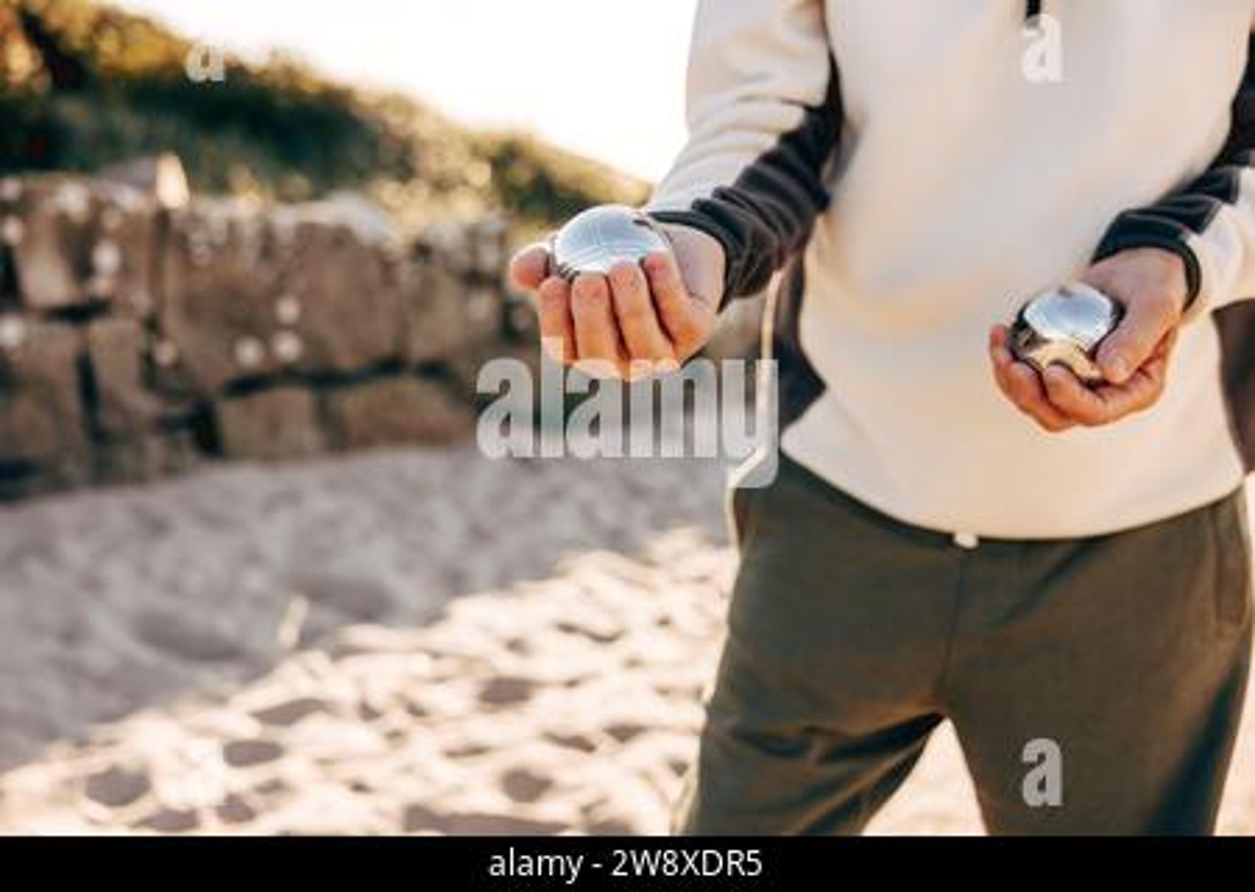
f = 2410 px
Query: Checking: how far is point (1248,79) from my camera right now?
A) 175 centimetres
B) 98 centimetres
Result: A
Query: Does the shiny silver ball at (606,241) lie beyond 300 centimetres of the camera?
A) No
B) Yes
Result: A
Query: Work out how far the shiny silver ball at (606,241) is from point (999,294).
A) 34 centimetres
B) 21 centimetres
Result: A
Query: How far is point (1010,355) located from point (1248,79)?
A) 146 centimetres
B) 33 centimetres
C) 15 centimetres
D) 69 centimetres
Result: B
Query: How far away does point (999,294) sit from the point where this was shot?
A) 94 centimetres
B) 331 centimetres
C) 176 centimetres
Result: C
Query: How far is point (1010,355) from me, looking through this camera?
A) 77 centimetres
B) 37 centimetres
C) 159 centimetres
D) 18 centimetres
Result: C
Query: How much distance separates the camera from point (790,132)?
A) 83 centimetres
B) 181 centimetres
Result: B
